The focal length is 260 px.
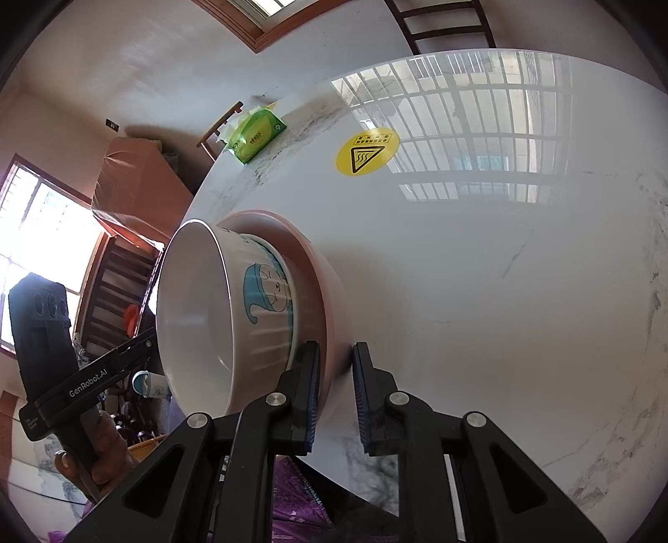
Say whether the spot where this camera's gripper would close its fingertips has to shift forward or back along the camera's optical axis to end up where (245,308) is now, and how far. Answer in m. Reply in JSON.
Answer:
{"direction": "back", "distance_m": 0.034}

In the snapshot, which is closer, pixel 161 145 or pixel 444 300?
pixel 444 300

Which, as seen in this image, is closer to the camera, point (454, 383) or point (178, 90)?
point (454, 383)

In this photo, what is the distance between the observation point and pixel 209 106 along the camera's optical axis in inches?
50.27

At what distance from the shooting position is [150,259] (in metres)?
2.33

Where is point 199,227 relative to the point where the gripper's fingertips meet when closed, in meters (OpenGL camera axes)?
(-0.078, 0.069, -0.002)

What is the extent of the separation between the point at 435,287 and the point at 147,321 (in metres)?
2.60

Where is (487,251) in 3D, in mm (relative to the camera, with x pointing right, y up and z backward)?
(134, 28, -193)

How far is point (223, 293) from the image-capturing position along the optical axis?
0.546 ft

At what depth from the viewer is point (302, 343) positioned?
0.12 metres

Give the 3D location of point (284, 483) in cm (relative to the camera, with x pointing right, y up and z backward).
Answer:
(-8.6, -35.5, -34.8)

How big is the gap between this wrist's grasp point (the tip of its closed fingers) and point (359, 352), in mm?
21

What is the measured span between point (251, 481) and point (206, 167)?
2.61 meters

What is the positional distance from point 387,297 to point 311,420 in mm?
174

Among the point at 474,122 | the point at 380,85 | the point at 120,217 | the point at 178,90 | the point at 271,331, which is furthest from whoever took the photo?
the point at 120,217

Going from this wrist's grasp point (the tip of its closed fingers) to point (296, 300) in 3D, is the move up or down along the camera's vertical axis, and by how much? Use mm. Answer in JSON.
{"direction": "up", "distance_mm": 29}

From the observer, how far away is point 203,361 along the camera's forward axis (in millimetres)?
159

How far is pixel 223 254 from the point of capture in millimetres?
98

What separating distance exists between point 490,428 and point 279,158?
512 millimetres

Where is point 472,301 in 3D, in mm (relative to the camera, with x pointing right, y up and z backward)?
(114, -14, -188)

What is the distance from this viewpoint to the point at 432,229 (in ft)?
0.75

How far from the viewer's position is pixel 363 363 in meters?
0.10

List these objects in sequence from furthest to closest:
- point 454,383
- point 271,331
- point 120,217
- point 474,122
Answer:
point 120,217 → point 474,122 → point 454,383 → point 271,331

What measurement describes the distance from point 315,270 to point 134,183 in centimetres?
239.8

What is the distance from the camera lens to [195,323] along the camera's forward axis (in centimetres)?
16.5

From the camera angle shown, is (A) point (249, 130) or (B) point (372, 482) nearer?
(B) point (372, 482)

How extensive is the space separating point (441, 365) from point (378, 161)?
0.829 ft
